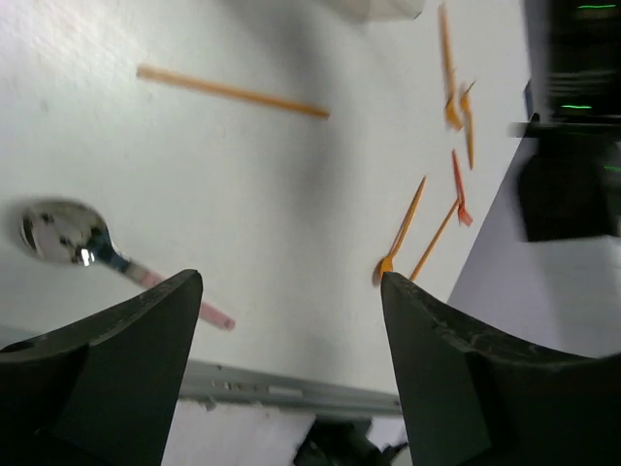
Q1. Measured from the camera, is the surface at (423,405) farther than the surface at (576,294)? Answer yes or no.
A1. No.

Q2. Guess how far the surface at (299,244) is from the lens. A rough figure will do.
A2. Roughly 416 millimetres from the viewpoint.

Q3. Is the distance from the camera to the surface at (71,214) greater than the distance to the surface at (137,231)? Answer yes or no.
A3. No.

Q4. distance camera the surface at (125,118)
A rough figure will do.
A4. About 254 millimetres.

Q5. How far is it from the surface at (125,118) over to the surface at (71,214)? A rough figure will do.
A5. They're about 72 millimetres apart.

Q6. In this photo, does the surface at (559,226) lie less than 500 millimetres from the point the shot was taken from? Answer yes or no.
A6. Yes.

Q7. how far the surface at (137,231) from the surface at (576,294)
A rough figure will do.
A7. About 824 millimetres.

